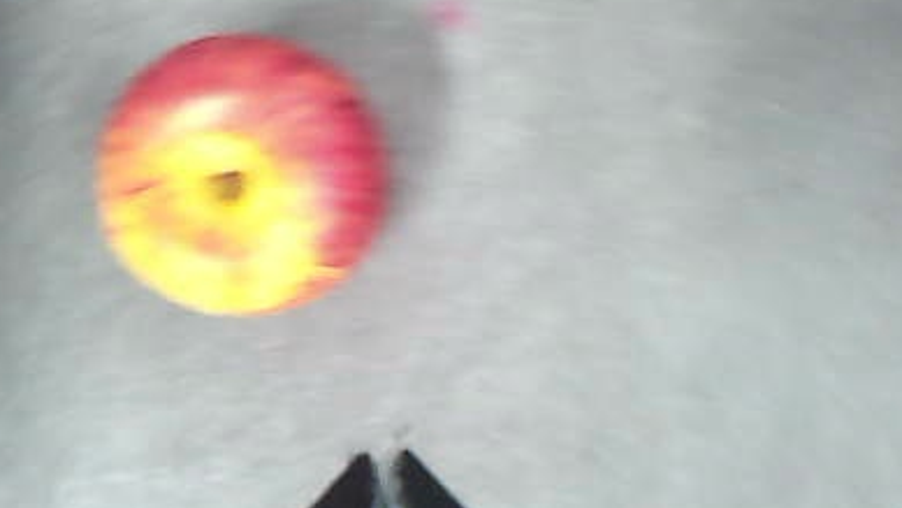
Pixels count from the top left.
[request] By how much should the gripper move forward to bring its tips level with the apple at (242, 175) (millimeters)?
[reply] It's 136 millimeters.
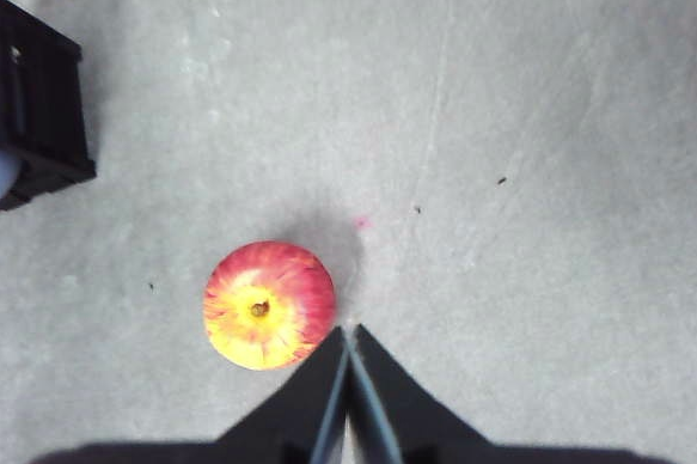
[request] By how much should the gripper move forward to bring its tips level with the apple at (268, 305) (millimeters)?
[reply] It's 146 millimeters.
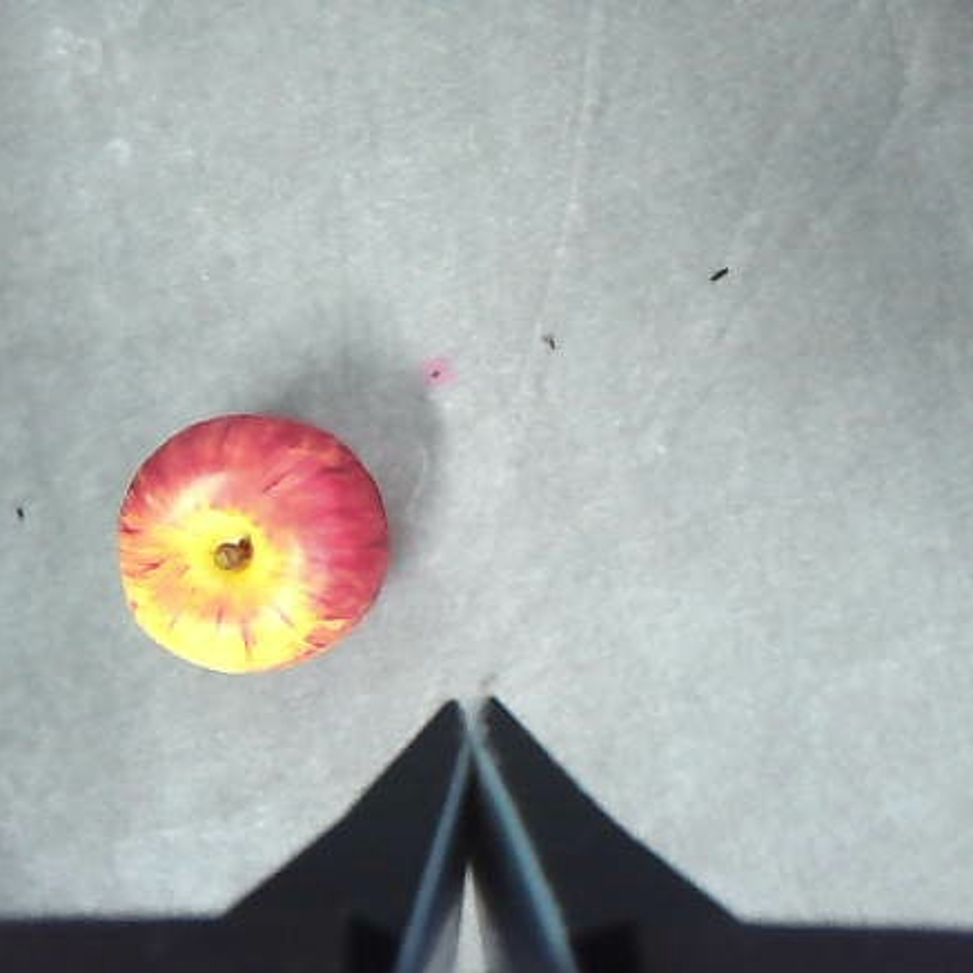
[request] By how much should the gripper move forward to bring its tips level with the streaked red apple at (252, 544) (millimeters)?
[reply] It's 137 millimeters.
